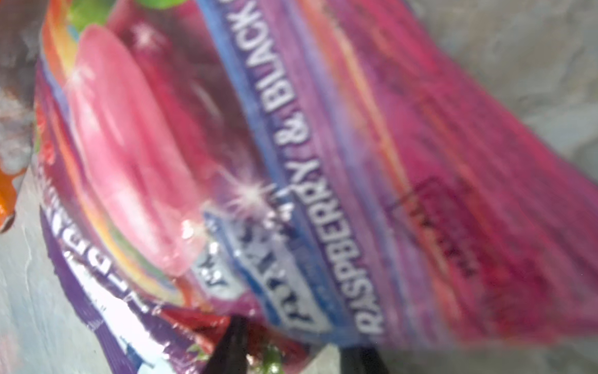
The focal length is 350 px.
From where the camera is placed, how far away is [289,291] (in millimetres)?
73

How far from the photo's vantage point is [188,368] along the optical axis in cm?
9.5

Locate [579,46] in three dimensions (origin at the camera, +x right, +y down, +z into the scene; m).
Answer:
(0.046, -0.022, 0.055)

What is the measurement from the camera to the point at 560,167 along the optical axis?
6.2 cm

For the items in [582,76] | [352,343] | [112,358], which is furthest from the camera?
[112,358]

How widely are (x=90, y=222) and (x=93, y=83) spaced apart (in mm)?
32

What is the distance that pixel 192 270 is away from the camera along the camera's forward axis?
76 millimetres

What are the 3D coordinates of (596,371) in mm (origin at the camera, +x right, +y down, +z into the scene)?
(57, 33, 72)

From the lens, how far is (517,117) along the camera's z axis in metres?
0.063

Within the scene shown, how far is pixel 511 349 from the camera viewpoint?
8.0 cm

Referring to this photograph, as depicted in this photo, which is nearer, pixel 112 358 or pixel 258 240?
pixel 258 240

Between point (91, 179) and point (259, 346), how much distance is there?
0.056 m

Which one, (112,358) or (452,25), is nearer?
(452,25)

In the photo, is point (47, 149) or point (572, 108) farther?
point (47, 149)

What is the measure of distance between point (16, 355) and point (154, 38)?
0.384 meters

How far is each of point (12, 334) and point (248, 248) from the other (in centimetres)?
35.8

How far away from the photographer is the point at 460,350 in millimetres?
86

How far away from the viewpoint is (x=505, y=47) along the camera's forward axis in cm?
6.0

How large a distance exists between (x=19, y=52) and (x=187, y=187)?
7.6 centimetres

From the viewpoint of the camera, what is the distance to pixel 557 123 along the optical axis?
0.198ft

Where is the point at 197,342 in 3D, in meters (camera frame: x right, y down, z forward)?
(-0.026, 0.036, 0.093)

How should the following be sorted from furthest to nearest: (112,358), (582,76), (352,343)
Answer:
(112,358), (352,343), (582,76)
